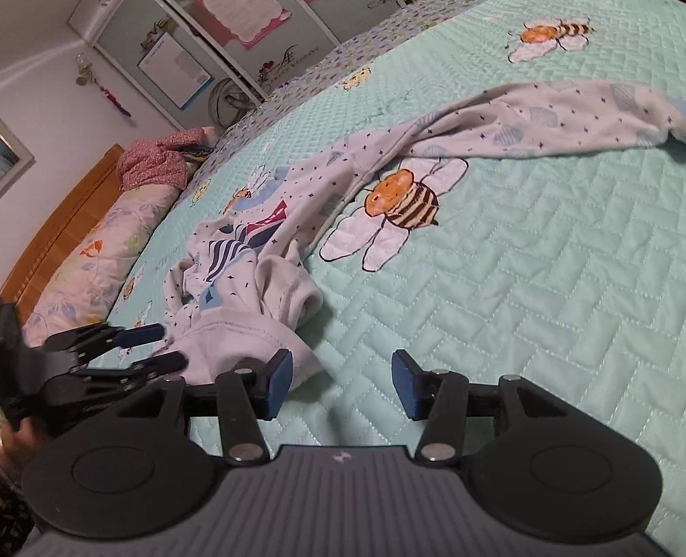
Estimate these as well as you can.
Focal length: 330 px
(1) Seen from the camera, which is farther off, the point at (x=174, y=73) or the point at (x=350, y=346)?
Solution: the point at (x=174, y=73)
(2) What's nearer the camera in this picture, the point at (x=349, y=42) or the point at (x=320, y=402)?
Solution: the point at (x=320, y=402)
(3) What's the distance between the point at (x=383, y=282) and the point at (x=174, y=73)?
Solution: 2.741m
(4) Of the point at (x=383, y=282) and the point at (x=443, y=65), which is a longer way from the camera?
Solution: the point at (x=443, y=65)
(5) is the point at (x=617, y=240) closer than 0.08m to the camera
Yes or no?
Solution: no
